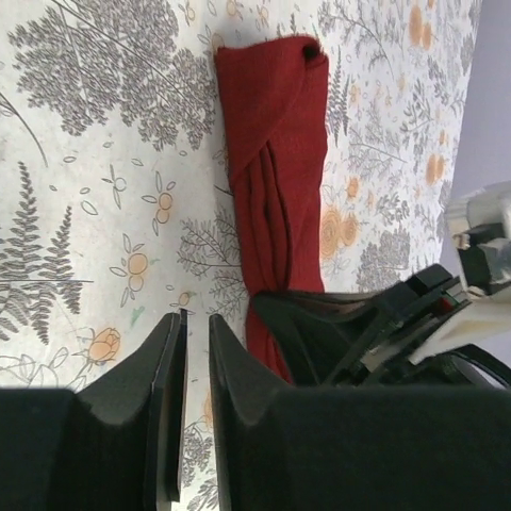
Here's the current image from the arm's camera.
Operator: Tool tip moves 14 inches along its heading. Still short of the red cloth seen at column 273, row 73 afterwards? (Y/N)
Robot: N
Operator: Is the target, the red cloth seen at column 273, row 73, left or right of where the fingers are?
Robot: Right
